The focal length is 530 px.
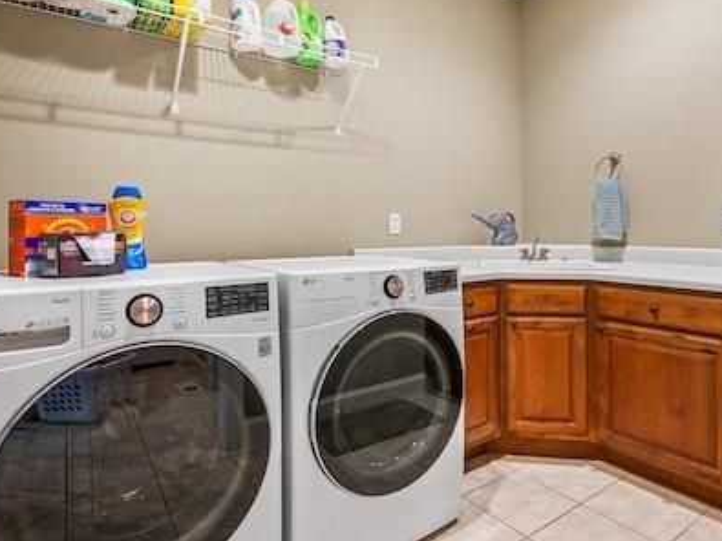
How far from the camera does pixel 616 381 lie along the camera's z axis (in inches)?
84.3

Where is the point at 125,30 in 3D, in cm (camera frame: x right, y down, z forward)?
(-86, -89, 198)

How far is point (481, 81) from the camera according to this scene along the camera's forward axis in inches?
116

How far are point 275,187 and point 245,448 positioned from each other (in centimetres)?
121

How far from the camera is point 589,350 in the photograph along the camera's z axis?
2.23 metres

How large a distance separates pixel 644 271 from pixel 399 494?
1.37 m

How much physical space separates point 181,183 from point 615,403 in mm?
1969

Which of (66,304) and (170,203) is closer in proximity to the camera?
(66,304)

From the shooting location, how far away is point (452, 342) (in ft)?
5.93

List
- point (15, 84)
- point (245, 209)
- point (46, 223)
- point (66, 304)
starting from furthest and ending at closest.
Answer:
1. point (245, 209)
2. point (15, 84)
3. point (46, 223)
4. point (66, 304)

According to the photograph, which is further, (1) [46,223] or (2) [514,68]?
(2) [514,68]

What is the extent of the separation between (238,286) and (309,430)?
0.46 metres

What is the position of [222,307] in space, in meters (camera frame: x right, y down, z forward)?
(-0.35, 0.09, 1.40)

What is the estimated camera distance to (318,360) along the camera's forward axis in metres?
1.54

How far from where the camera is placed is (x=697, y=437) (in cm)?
189

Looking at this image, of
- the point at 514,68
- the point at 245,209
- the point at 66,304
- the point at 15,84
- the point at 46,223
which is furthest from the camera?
the point at 514,68

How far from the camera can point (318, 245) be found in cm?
245

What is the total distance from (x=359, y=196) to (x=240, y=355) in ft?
4.28

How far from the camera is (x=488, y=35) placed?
2959 millimetres

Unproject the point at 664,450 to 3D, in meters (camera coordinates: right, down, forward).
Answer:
(1.18, 0.69, 1.99)

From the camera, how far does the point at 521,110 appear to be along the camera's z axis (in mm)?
3127

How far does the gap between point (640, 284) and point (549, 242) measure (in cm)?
102

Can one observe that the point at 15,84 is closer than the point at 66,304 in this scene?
No
